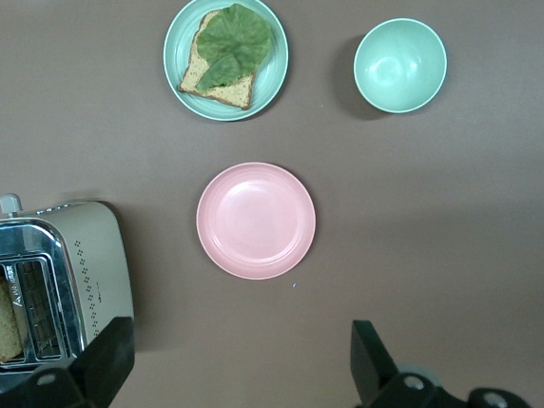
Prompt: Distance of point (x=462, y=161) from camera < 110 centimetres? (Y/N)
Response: Y

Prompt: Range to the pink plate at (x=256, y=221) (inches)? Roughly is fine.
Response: 25 inches

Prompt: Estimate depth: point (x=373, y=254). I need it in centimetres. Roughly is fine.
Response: 64 centimetres

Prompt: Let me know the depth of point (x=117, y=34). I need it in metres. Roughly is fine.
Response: 0.60 metres

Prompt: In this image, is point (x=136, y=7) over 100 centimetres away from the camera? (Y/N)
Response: N

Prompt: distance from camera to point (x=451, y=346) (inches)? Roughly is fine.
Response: 26 inches

